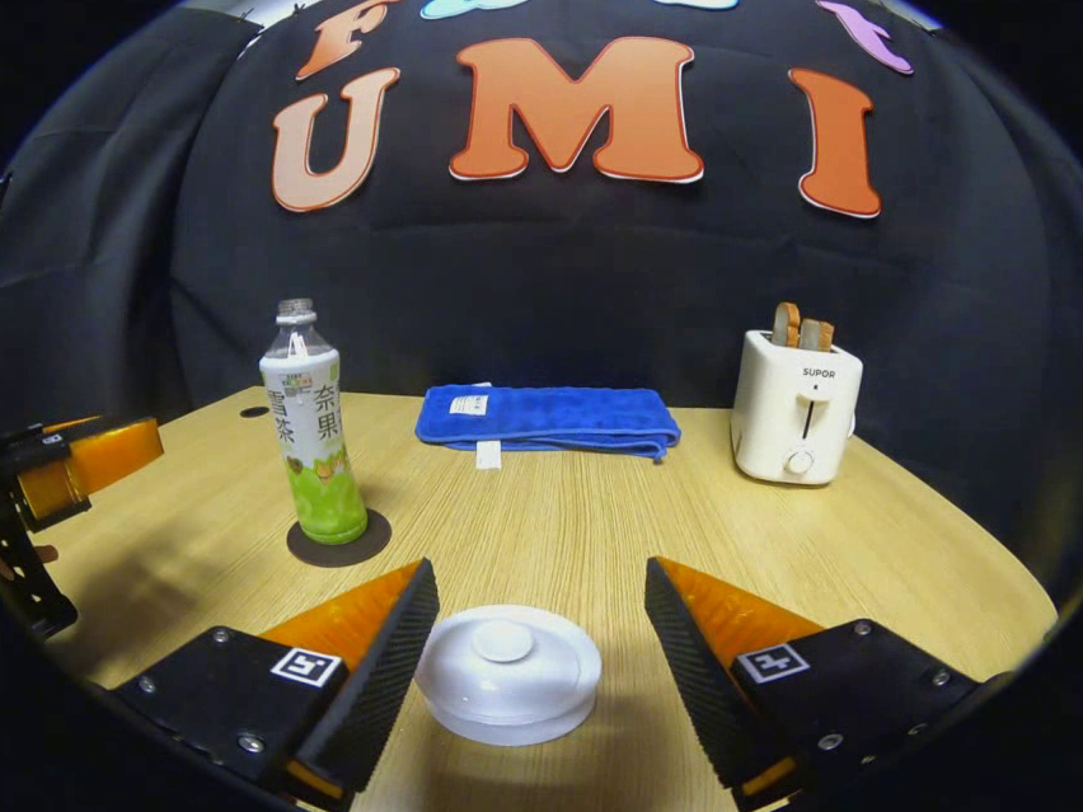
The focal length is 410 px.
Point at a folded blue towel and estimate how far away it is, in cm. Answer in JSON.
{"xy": [545, 417], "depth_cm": 55.7}
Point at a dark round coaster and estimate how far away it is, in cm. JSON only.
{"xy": [370, 544], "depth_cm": 29.3}
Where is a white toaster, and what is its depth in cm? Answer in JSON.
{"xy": [797, 411], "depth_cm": 36.5}
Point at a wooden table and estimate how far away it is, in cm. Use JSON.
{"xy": [736, 557], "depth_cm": 27.8}
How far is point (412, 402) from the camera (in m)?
0.703
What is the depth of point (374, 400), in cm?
70.8
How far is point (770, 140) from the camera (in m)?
0.427
